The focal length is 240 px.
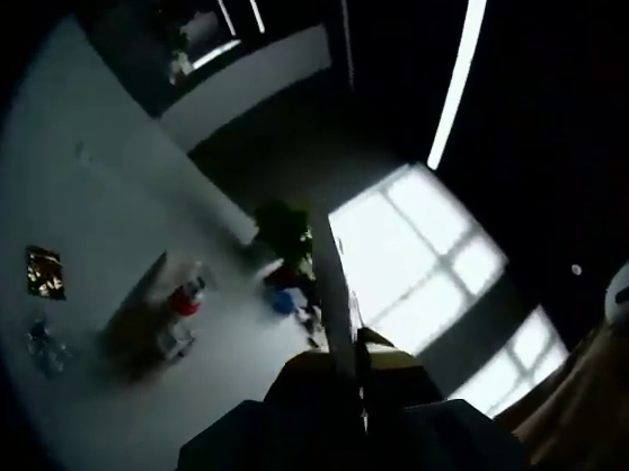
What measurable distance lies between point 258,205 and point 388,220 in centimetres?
141.3

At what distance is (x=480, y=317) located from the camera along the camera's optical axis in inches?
71.31

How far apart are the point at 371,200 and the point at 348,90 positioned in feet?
6.000

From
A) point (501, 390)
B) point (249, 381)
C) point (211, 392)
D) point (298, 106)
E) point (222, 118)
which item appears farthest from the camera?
point (298, 106)

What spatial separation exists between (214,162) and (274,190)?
106.4 cm

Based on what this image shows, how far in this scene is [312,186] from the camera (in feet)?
8.596

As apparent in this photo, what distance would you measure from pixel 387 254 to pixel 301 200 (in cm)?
104.9

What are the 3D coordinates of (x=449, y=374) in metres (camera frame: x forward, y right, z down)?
(1.700, 1.225, 1.313)

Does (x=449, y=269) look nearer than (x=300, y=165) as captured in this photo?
Yes

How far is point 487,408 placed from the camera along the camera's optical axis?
143.2cm

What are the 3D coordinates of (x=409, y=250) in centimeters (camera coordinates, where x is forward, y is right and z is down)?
(221.8, 93.2, 14.8)

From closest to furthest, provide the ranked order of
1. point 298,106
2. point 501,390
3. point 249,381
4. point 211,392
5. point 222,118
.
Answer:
point 211,392, point 249,381, point 501,390, point 222,118, point 298,106

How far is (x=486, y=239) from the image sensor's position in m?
2.056

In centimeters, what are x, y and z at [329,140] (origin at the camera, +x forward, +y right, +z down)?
(278.3, 16.5, -117.2)

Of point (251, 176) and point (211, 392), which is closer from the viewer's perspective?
point (211, 392)

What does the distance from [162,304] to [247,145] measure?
3.094 metres

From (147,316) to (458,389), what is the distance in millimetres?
2487

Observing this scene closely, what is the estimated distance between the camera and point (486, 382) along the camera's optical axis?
155.1cm

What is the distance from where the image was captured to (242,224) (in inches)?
53.22

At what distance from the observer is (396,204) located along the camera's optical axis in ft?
7.884

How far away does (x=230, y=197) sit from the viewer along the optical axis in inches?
107.29

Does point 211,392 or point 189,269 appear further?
point 211,392

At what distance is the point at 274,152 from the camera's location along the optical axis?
2845mm
